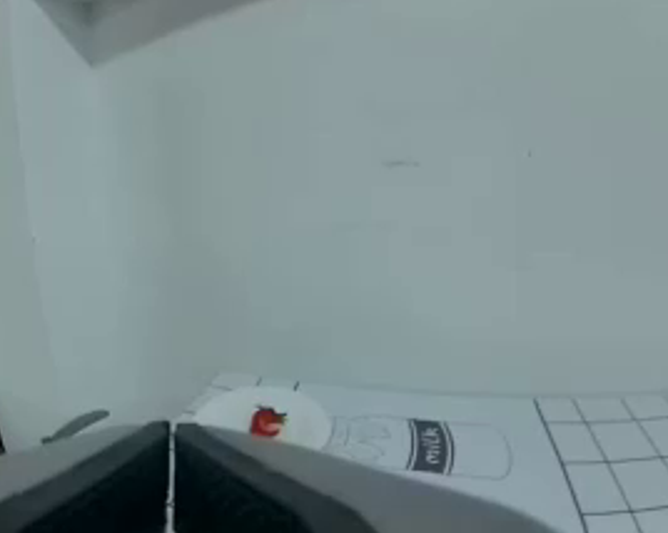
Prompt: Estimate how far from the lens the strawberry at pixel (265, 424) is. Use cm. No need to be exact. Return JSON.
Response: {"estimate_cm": 40}

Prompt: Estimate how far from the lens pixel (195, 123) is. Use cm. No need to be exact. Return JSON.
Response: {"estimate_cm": 59}

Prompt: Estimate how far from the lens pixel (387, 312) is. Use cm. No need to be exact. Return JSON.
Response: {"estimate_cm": 60}

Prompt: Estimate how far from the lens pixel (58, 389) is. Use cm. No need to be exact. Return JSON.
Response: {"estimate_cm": 58}

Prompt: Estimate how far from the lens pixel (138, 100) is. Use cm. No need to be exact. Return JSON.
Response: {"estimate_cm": 60}

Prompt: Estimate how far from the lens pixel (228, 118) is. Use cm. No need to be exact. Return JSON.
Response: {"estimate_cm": 58}

